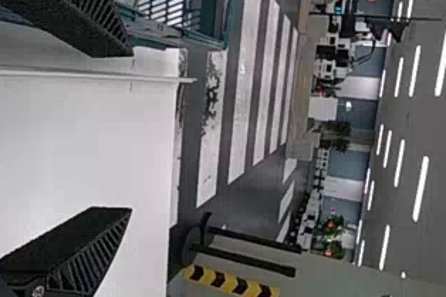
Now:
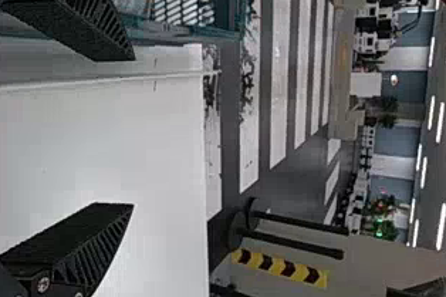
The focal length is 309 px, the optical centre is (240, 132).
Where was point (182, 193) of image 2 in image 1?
[147, 201]
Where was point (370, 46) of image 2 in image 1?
[328, 72]
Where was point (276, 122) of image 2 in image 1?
[237, 138]
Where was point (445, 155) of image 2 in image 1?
[390, 180]
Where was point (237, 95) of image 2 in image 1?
[201, 109]
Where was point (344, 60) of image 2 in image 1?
[304, 83]
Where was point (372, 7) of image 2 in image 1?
[332, 37]
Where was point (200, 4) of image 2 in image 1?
[186, 11]
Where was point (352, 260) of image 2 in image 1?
[303, 278]
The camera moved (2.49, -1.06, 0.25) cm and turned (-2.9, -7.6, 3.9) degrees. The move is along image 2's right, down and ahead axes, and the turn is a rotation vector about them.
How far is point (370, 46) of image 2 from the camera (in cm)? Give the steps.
Match in image 1: (328, 72)
Lens distortion: small
Without the rotation = (328, 72) rotated by (2.9, 7.6, -3.9) degrees = (370, 45)
Shift in y = 45 − 46 = -1 px, too small to triangulate
Depth ≈ 821.1 cm
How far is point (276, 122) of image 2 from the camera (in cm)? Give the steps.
Match in image 1: (237, 138)
Lens distortion: small
Without the rotation = (237, 138) rotated by (2.9, 7.6, -3.9) degrees = (278, 121)
Shift in x = 278 − 276 = 2 px, too small to triangulate
Depth ≈ 336.0 cm
